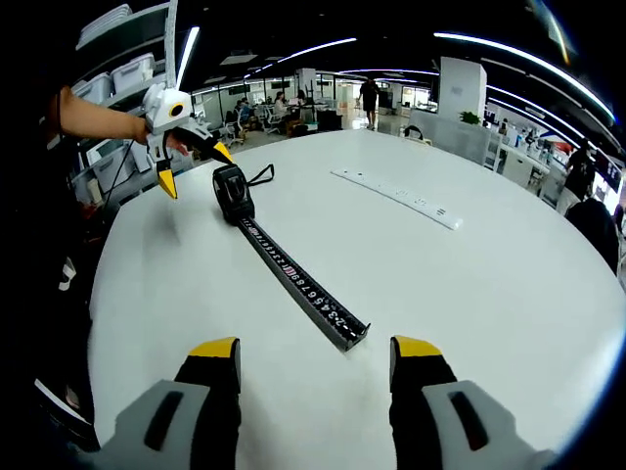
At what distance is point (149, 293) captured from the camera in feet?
0.66

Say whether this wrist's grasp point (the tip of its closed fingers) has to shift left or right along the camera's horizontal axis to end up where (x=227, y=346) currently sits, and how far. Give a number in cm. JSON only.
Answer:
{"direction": "left", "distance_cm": 4.8}

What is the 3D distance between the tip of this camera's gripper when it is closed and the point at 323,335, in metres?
0.05

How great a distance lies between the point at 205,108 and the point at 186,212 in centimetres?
614.3

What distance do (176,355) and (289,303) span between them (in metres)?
0.13

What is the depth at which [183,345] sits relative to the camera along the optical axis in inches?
6.05

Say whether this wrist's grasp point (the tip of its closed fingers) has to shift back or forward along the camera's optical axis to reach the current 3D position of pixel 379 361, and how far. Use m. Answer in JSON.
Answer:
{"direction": "forward", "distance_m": 0.020}

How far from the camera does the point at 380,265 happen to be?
0.754ft

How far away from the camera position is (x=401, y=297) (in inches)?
7.63

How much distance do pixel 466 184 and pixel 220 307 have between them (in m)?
0.58

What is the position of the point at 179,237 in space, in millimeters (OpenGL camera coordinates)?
(-229, 7, -293)

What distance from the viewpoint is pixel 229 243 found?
0.27 meters

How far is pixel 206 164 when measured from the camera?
0.62 meters

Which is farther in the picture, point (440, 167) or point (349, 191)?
point (440, 167)

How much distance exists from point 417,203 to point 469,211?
0.12 meters

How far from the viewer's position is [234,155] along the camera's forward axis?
66.6 cm

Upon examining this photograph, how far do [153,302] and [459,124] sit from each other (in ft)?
3.88

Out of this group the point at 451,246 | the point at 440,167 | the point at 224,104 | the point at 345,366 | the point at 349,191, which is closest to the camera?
the point at 345,366

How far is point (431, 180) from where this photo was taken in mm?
426

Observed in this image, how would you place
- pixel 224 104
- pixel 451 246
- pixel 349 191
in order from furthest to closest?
pixel 224 104
pixel 349 191
pixel 451 246

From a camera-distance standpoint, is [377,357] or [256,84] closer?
[377,357]

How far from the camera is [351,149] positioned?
625 millimetres

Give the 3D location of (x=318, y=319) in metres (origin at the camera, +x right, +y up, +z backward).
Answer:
(0.002, -0.069, -0.174)

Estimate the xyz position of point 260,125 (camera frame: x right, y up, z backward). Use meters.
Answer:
(-1.505, 3.131, -4.843)

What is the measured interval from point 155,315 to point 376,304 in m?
0.25

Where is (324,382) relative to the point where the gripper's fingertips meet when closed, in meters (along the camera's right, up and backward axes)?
(0.002, -0.049, -0.010)
